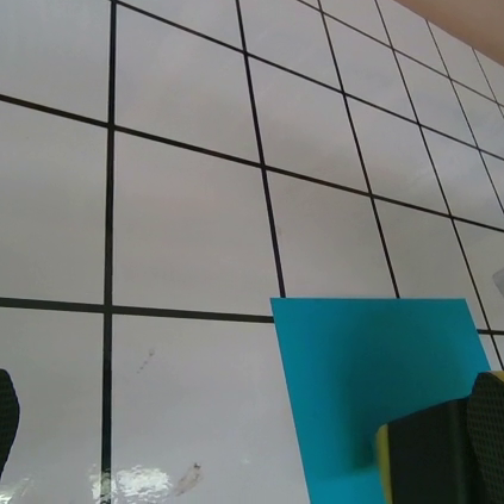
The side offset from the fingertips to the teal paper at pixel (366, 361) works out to 7.4 cm right.
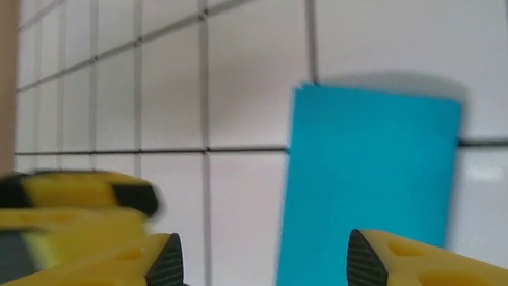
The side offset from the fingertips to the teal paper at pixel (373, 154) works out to 5.5 cm right.
